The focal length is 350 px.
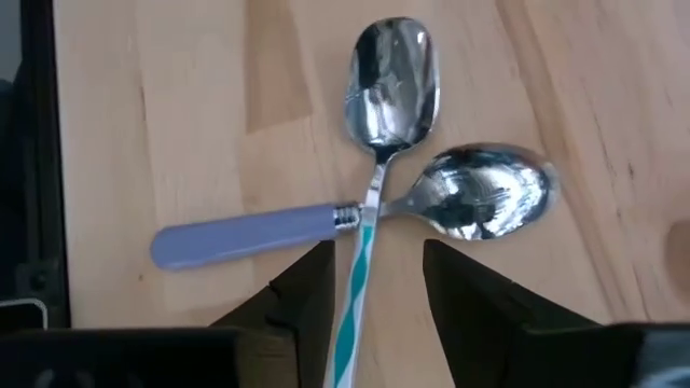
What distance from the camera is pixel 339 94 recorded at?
5.79 inches

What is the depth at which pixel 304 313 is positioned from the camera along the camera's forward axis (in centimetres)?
6.3

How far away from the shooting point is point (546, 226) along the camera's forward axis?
0.124m

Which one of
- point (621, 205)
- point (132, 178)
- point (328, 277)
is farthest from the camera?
point (132, 178)

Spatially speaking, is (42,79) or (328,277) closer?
(328,277)

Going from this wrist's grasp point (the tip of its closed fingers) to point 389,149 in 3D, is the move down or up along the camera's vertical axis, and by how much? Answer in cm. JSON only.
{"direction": "up", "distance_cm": 3.5}

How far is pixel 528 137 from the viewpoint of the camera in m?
0.129

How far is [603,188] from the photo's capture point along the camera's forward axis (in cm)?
12.2

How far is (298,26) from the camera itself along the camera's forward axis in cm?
15.6

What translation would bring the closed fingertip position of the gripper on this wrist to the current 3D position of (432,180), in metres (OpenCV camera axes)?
(0.019, -0.024, 0.018)

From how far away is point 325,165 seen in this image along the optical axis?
0.144 metres

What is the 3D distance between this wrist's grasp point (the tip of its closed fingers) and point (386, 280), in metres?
0.029

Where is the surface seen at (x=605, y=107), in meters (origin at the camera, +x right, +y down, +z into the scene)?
(0.092, -0.032, 0.125)

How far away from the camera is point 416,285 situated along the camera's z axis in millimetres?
131

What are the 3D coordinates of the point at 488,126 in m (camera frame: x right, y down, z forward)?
(0.052, -0.026, 0.133)

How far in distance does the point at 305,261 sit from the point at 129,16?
0.572 ft

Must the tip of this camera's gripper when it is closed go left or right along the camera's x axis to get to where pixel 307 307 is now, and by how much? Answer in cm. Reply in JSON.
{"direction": "left", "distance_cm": 1.9}

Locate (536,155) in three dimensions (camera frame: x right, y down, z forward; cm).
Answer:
(6.7, -1.4, 12.6)

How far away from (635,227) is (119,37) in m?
0.242

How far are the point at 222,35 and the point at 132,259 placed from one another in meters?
0.113

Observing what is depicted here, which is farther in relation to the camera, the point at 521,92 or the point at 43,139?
the point at 43,139

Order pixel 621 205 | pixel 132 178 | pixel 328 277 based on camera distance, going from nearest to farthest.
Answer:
pixel 328 277
pixel 621 205
pixel 132 178

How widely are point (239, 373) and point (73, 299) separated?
177 mm

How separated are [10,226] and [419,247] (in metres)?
0.190

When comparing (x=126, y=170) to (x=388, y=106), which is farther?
(x=126, y=170)

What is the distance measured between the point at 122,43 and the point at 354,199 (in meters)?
0.147

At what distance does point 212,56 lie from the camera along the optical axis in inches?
6.44
